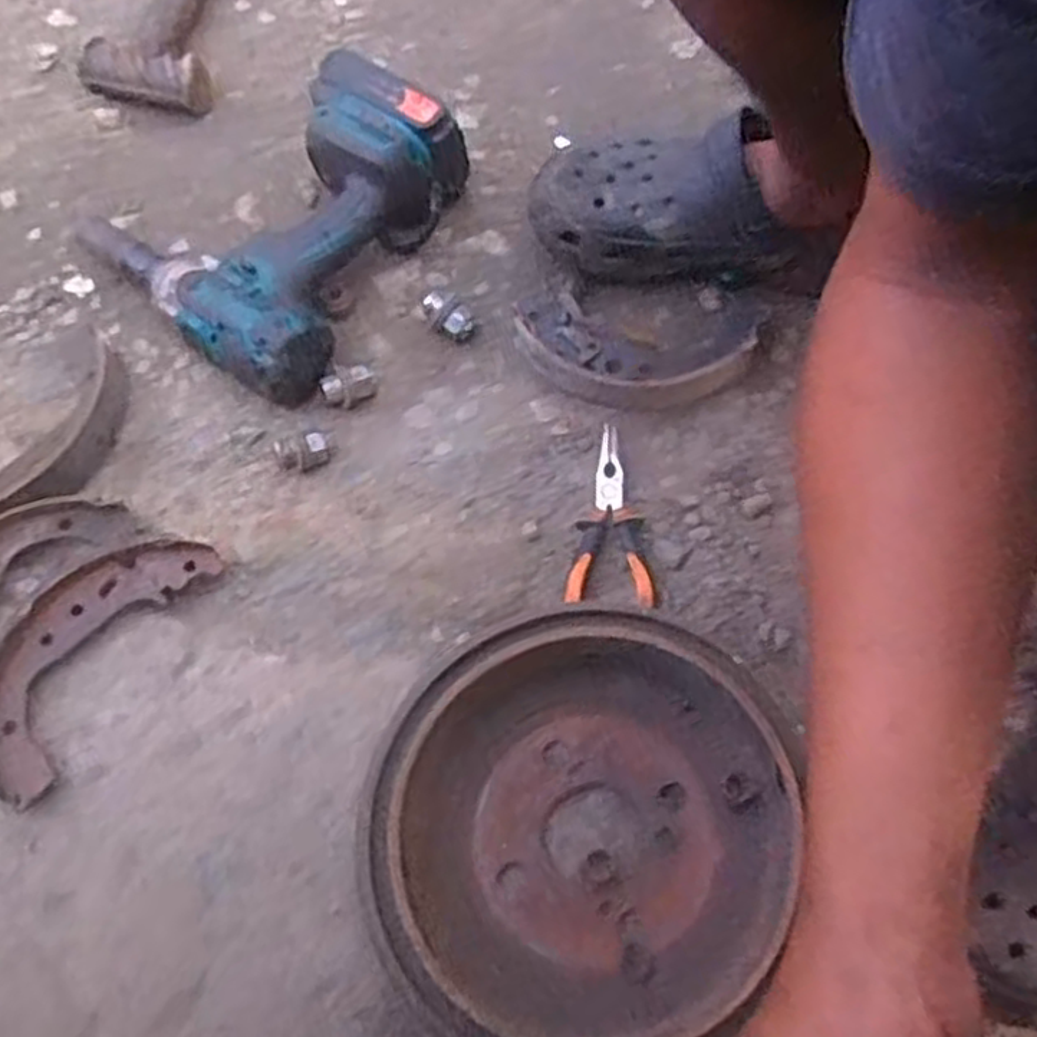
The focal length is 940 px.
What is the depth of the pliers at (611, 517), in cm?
60.1
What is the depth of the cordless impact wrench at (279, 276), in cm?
65.2
